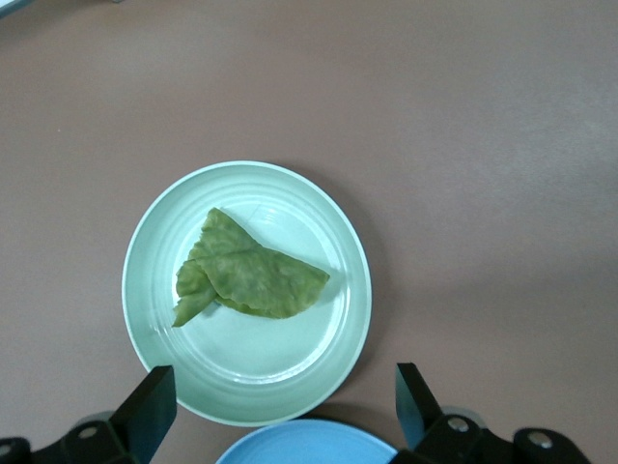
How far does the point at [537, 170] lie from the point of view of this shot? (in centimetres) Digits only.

26.0

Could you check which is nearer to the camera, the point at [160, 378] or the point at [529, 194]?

point at [160, 378]

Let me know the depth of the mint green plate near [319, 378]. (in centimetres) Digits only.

27.3

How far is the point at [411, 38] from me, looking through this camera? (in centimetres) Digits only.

27.9

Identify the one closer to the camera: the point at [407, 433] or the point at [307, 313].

point at [407, 433]

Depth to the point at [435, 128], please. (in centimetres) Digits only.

27.5

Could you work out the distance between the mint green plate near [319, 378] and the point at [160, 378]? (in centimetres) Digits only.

15.9

